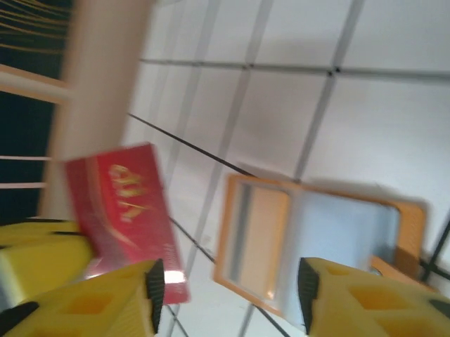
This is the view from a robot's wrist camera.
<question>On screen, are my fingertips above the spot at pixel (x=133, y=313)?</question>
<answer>yes</answer>
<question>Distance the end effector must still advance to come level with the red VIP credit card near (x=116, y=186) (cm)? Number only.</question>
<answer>5.3</answer>
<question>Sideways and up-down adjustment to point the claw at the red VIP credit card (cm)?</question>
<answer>left 5.7, up 0.3</answer>
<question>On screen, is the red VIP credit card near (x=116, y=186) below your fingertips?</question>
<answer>no</answer>
